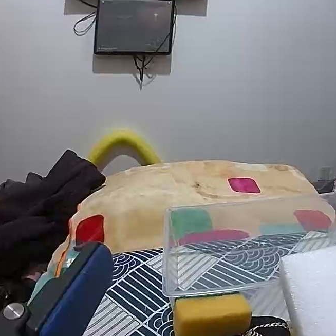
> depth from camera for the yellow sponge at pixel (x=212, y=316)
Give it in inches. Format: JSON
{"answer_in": 9.5}
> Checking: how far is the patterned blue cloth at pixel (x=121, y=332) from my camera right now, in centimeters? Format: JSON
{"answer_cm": 31.6}
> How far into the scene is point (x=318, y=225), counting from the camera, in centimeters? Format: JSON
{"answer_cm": 42.2}
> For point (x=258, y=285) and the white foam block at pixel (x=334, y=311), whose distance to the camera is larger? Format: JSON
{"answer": "point (x=258, y=285)"}
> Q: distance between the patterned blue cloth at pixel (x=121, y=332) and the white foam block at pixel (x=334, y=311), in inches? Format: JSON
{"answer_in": 8.8}
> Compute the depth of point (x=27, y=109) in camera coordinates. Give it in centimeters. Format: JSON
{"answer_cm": 159.4}
